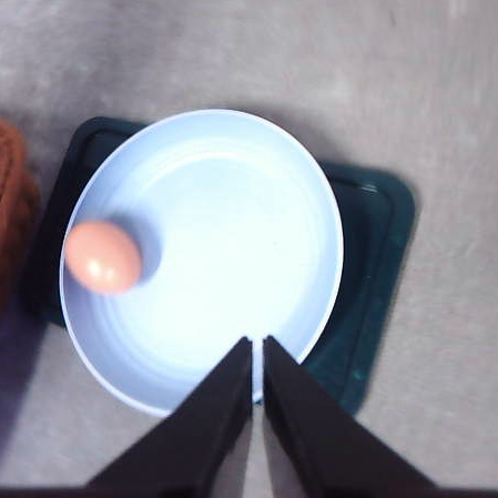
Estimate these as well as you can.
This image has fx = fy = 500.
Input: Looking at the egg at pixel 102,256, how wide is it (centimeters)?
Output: 5 cm.
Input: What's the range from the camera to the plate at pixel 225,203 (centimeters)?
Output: 34 cm.
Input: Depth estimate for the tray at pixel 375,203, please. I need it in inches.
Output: 13 in.
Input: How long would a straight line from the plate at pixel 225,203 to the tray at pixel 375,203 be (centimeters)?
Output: 10 cm.
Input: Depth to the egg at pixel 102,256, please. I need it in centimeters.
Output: 32 cm.
